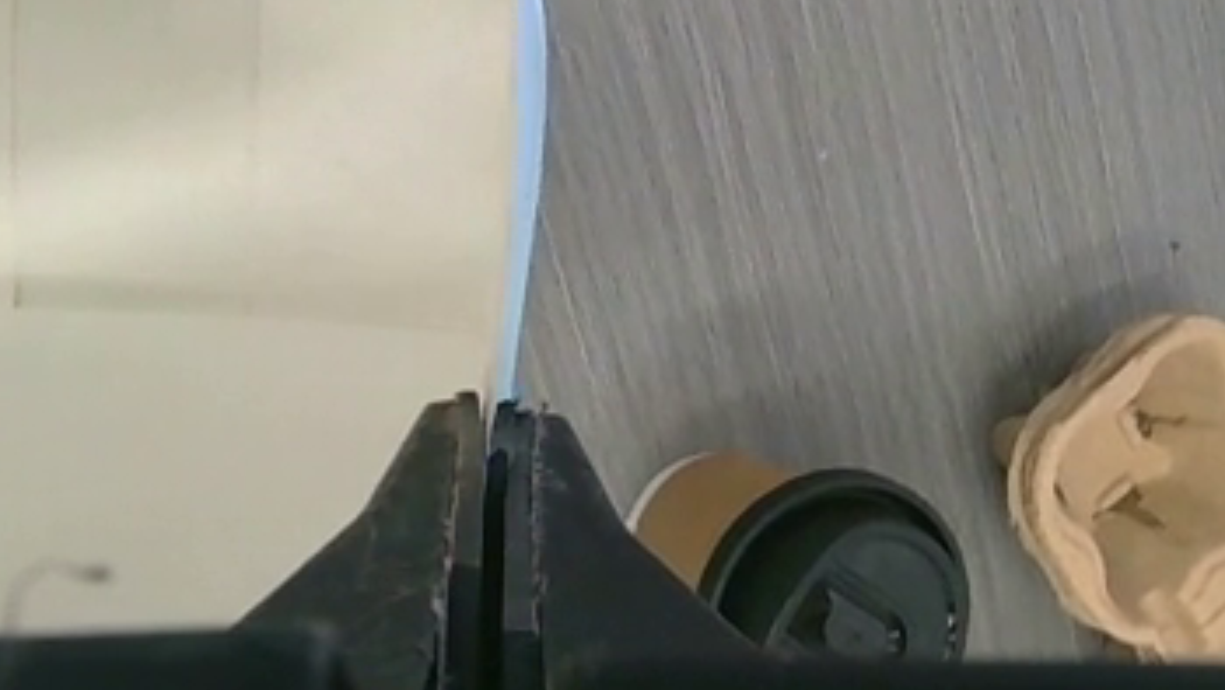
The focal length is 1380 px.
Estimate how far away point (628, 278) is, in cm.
46.3
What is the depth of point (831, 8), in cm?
47.4
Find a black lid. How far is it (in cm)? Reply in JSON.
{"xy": [841, 569], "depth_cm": 38.1}
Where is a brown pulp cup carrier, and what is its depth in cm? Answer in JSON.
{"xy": [1149, 474], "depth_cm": 52.7}
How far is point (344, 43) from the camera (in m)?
0.401
